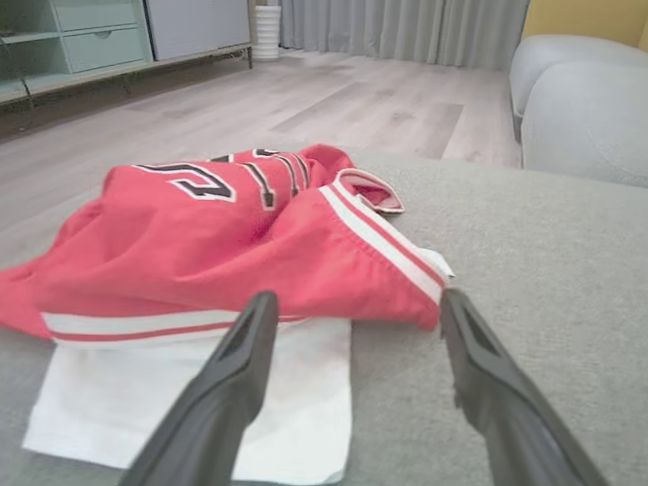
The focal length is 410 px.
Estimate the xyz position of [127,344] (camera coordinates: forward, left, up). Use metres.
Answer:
(0.181, 0.085, -0.044)

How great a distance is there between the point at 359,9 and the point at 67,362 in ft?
12.72

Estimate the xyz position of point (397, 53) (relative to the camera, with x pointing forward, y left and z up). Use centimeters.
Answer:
(352.9, -62.9, 160.8)

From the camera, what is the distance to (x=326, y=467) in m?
0.14

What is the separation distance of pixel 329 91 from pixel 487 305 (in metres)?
2.34

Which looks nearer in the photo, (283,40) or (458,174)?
(458,174)

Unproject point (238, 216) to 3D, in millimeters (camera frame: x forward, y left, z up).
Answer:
(188, 38, 12)

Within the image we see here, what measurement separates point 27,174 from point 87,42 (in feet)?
2.48

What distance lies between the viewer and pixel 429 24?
10.959 feet

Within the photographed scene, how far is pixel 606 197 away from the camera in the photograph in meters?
0.33

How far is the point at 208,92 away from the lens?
2270 millimetres

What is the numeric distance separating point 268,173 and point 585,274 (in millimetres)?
196

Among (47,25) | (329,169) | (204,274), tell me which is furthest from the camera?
(47,25)

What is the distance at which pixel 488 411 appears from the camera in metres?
0.07

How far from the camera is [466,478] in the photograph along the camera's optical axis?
14.3 cm

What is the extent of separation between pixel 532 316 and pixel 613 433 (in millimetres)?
68

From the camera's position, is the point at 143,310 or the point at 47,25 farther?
the point at 47,25

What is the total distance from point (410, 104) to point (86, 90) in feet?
5.51

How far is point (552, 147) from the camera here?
83.0cm

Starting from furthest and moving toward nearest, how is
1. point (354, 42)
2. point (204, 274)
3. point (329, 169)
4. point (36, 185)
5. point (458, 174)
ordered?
point (354, 42)
point (36, 185)
point (458, 174)
point (329, 169)
point (204, 274)

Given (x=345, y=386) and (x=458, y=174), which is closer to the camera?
(x=345, y=386)

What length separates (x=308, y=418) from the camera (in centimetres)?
16.3

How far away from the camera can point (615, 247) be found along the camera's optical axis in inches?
10.21
